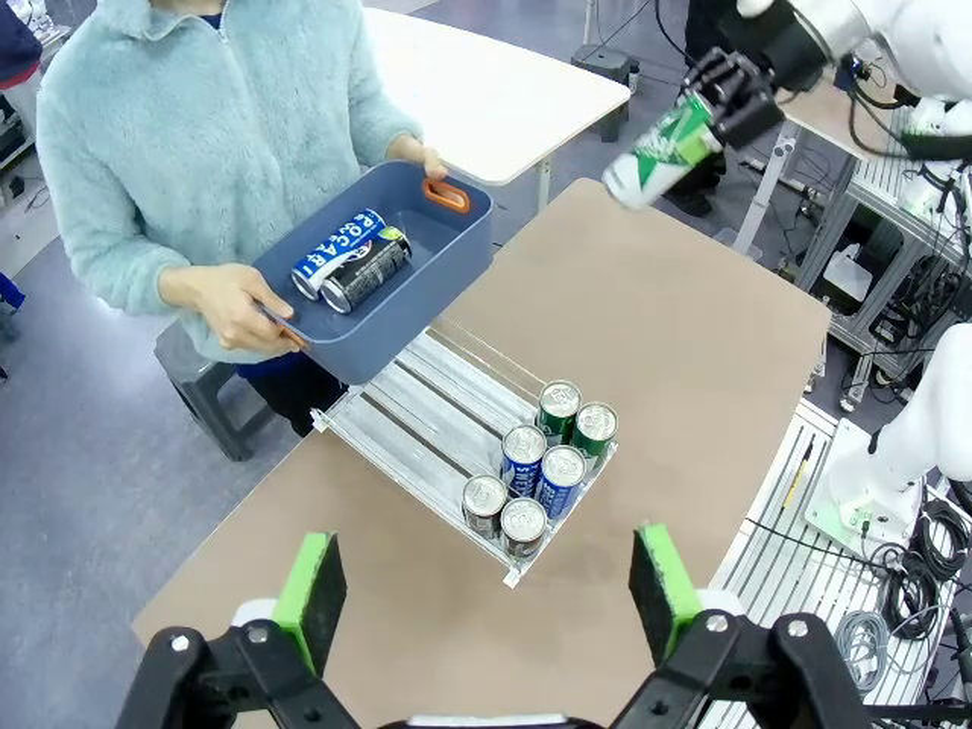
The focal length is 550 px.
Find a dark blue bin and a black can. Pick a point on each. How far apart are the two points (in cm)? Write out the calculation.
Dark blue bin: at (353, 345), depth: about 56.0 cm
Black can: at (359, 277), depth: about 62.9 cm
Gap across the image: about 8.5 cm
Depth gap = 62.9 - 56.0 = 6.9 cm
Distance = sqrt(gap across the image^2 + depth gap^2) = sqrt(8.5^2 + 6.9^2) = 10.9 cm
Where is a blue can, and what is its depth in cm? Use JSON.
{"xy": [325, 258], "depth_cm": 65.5}
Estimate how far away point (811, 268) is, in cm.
175.9
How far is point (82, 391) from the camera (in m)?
1.858
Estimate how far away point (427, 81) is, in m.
1.364
